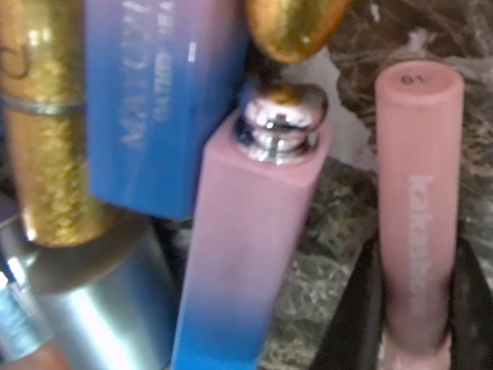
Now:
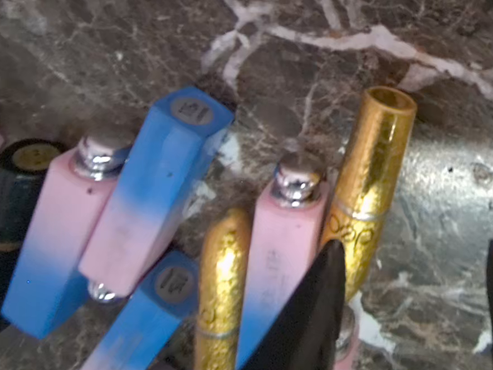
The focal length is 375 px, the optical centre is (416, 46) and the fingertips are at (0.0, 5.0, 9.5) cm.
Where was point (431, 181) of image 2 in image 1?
out of view
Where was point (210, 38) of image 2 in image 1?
out of view
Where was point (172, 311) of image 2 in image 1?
out of view
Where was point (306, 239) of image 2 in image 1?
out of view
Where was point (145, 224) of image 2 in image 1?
out of view
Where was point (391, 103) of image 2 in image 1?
out of view
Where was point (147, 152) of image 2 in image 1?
out of view
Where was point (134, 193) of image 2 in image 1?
out of view
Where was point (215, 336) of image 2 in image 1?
[40, 112]
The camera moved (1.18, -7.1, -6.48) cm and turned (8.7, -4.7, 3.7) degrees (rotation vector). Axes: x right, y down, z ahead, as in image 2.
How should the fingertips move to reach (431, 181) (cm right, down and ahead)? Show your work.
In image 1: out of view, so can't triangulate
Estimated depth ≈ 13.2 cm
Right of the camera ≈ 0.5 cm
Down from the camera ≈ 4.4 cm
From the fingertips = (right, down, depth) - fingertips = (0.5, 4.4, 13.2) - (0.0, 5.0, 9.5) = (0.5, -0.6, 3.7) cm
If I closed now, would that point be between the fingertips? no
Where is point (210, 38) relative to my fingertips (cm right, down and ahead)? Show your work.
In image 1: out of view, so can't triangulate
Estimated depth ≈ 12.9 cm
Right of the camera = (x - centre x) · depth / focal length = (210 - 416) · 12.9 / 375 = -7.1 cm
Down from the camera = (y - centre y) · depth / focal length = (38 - 46) · 12.9 / 375 = -0.3 cm
From the fingertips = (right, down, depth) - fingertips = (-7.1, -0.3, 12.9) - (0.0, 5.0, 9.5) = (-7.1, -5.3, 3.4) cm
If I closed now, would that point be between the fingertips? no
